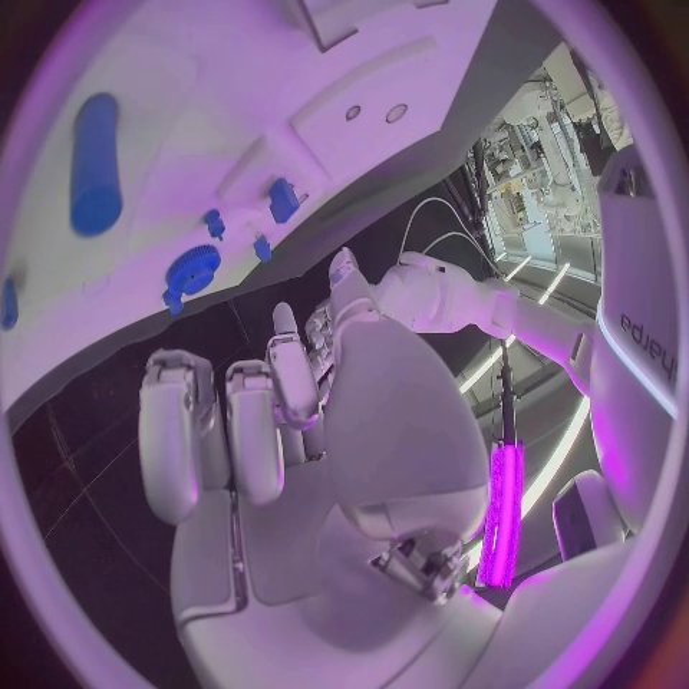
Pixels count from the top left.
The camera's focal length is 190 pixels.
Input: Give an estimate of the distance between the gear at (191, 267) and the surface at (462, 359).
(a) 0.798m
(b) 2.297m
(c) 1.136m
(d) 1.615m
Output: (d) 1.615m
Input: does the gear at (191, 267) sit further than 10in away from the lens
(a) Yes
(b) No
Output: (b) No
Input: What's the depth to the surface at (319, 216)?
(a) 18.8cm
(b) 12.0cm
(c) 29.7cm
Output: (c) 29.7cm
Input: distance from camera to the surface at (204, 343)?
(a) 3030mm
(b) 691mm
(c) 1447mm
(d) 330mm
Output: (b) 691mm
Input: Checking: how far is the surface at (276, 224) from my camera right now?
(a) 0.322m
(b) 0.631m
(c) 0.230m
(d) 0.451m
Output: (c) 0.230m
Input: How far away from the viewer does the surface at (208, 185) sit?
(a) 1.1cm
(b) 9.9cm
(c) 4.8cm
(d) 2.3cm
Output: (b) 9.9cm
